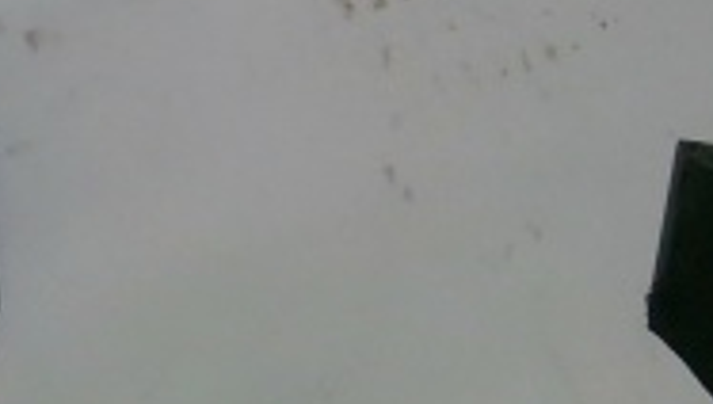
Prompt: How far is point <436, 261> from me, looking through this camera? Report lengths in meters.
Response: about 0.331 meters

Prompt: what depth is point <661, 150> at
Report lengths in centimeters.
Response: about 33.9 centimeters

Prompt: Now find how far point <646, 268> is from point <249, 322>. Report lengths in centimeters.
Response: about 15.6 centimeters

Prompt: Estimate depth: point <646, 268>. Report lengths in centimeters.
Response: about 34.5 centimeters

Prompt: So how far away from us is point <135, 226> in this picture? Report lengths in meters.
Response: about 0.309 meters

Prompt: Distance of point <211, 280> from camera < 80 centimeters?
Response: yep

